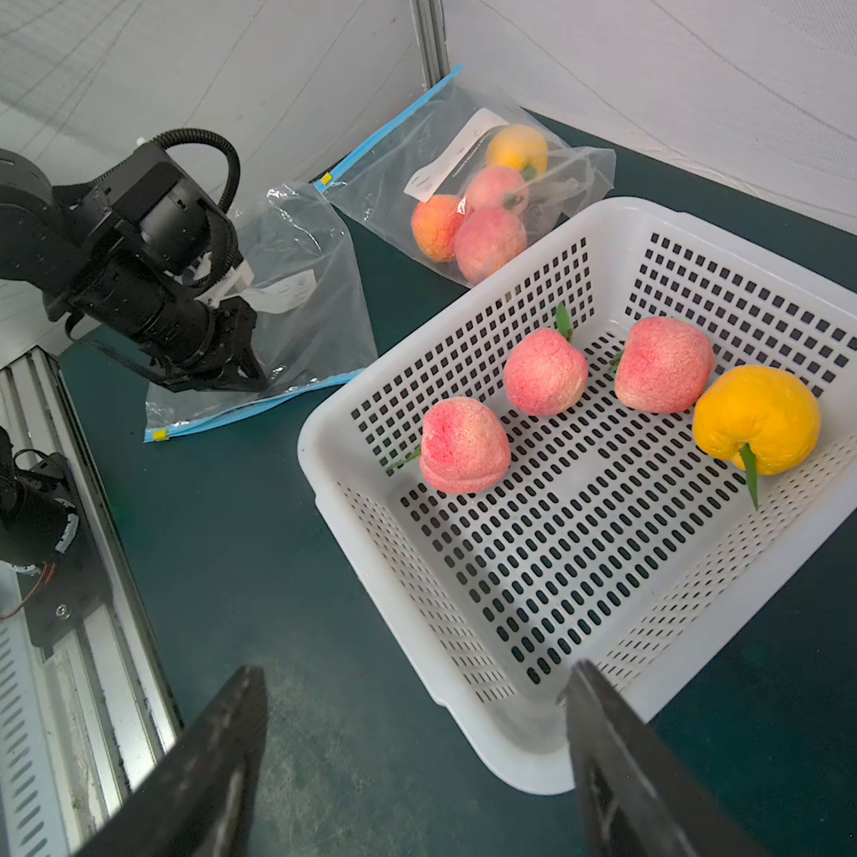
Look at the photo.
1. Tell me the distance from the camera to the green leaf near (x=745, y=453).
Roughly 0.340 m from the viewpoint.
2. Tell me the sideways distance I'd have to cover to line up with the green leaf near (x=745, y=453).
For the green leaf near (x=745, y=453): 0.236 m to the right.
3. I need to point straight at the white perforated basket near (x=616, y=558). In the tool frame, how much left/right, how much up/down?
To line the gripper up with the white perforated basket near (x=616, y=558) in its own frame, it should move 0.156 m to the right and 0.163 m down.
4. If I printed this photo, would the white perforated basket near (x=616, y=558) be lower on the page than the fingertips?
No.
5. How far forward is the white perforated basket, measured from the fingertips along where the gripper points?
Estimated 0.221 m.
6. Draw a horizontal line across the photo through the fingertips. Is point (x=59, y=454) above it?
Yes.
